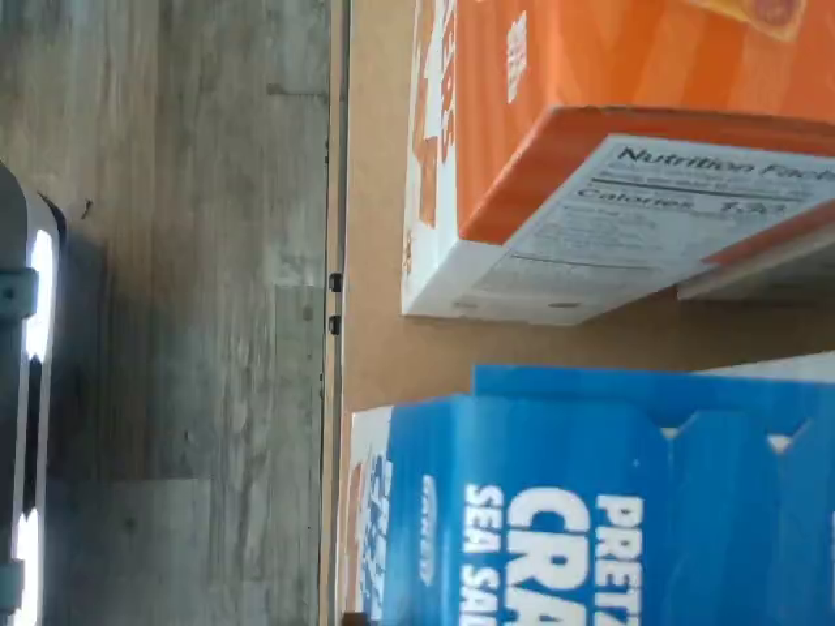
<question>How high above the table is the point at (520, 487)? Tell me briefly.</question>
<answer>Measured up from the table, the point at (520, 487) is at 21.3 cm.</answer>
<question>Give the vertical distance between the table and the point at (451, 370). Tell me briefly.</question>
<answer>Relative to the table, the height of the point at (451, 370) is 0.0 cm.</answer>
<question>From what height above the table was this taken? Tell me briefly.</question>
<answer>The camera is 31.6 cm above the table.</answer>
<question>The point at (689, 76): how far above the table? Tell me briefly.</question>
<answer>Relative to the table, the height of the point at (689, 76) is 21.1 cm.</answer>
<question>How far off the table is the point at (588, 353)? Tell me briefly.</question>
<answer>Relative to the table, the height of the point at (588, 353) is 0.0 cm.</answer>
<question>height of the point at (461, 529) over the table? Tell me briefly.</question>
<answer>Measured up from the table, the point at (461, 529) is at 21.1 cm.</answer>
